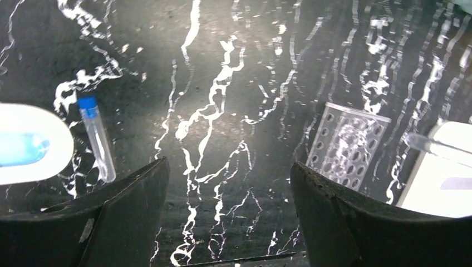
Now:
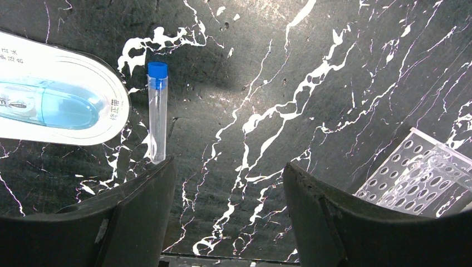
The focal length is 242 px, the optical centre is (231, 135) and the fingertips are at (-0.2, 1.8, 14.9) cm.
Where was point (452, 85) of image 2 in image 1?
[342, 61]
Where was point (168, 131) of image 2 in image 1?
[112, 152]
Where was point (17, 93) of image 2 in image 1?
out of view
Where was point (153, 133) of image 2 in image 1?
[98, 156]
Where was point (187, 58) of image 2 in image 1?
[110, 89]
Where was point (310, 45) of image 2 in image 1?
[207, 57]
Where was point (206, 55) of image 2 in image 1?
[125, 83]
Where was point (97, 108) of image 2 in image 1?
[43, 143]
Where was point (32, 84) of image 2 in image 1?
out of view
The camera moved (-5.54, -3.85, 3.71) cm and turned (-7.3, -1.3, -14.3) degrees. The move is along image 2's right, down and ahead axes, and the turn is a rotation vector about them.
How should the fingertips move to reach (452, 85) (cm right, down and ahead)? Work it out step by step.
Same point in image 1: (342, 61)
Lens distortion: small
Without the rotation = (342, 61) rotated by (7.3, 1.3, 14.3) degrees = (373, 58)
Shift in x = 373 - 452 = -79 px
Pixels from centre = 373 - 231 = 142 px
Depth = (focal length * move right - pixels from centre * move ahead) / shift = (242 * (-5.54) - 142 * 3.71) / (-79) = (-1340.68 - 526.82) / (-79) = -1867.5 / (-79) = 23.6 cm
Right of the camera ~ 21.9 cm
Down from the camera ~ -5.0 cm
Offset = (right, down, depth) - fingertips = (21.9, -5.0, 23.6) - (-0.2, 1.8, 14.9) = (22.1, -6.8, 8.7) cm
Would closing now pinch that exact spot? no
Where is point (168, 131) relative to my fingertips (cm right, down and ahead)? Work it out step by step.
Same point in image 1: (112, 152)
Lens distortion: small
Without the rotation = (112, 152) rotated by (7.3, 1.3, 14.3) degrees = (121, 92)
Shift in x = 121 - 168 = -47 px
Pixels from centre = 121 - 231 = -110 px
Depth = (focal length * move right - pixels from centre * move ahead) / shift = (242 * (-5.54) - (-110) * 3.71) / (-47) = (-1340.68 - (-408.1)) / (-47) = -932.58 / (-47) = 19.8 cm
Right of the camera = (x - centre x) * depth / focal length = (168 - 231) * 19.8 / 242 = -5.2 cm
Down from the camera = (y - centre y) * depth / focal length = (131 - 135) * 19.8 / 242 = -0.3 cm
Offset = (right, down, depth) - fingertips = (-5.2, -0.3, 19.8) - (-0.2, 1.8, 14.9) = (-5.0, -2.1, 4.9) cm
Would closing now pinch that exact spot? no
